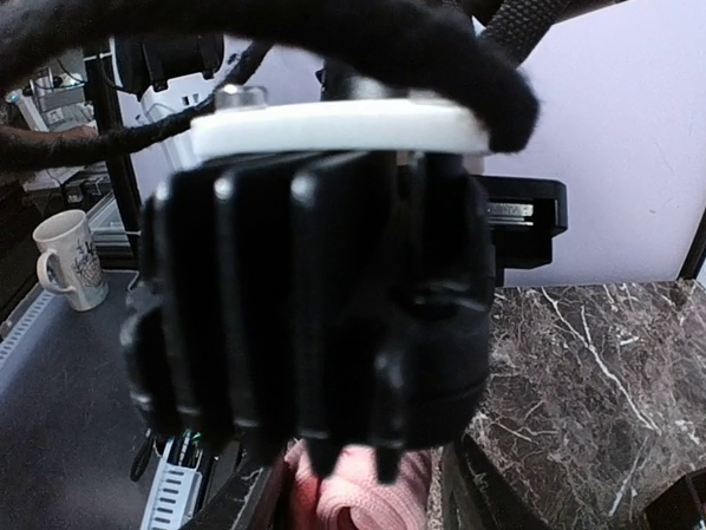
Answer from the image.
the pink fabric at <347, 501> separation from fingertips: 0.014 m
